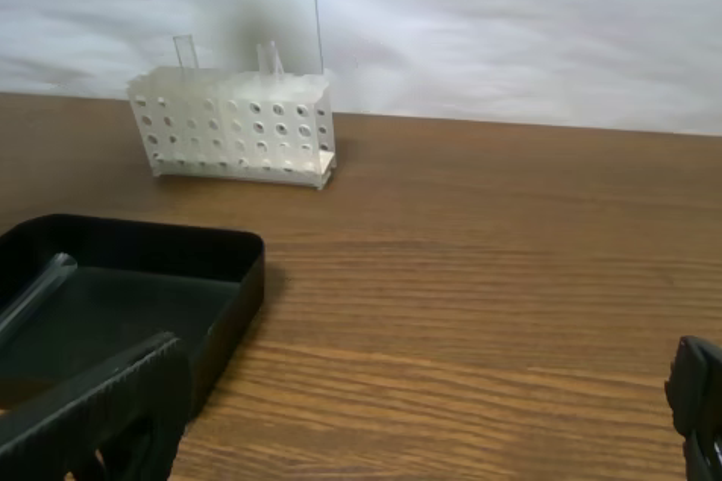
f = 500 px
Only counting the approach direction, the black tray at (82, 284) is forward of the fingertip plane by 210 mm.
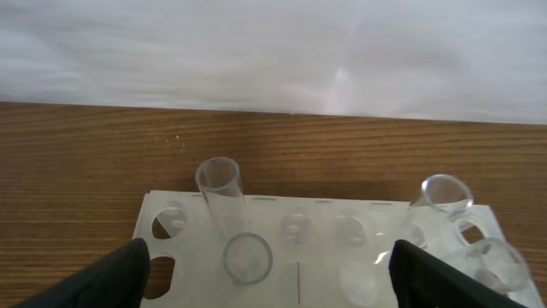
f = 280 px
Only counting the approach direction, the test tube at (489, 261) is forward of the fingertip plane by 31 mm.
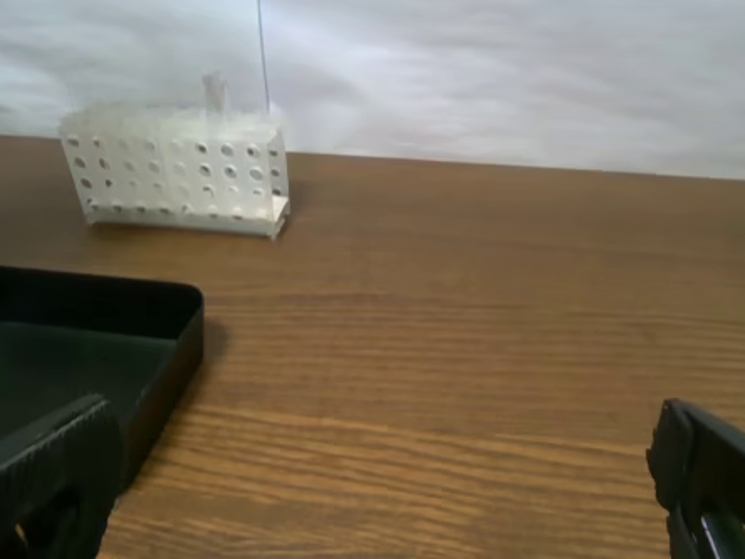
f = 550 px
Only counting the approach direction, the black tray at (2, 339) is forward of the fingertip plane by 212 mm.
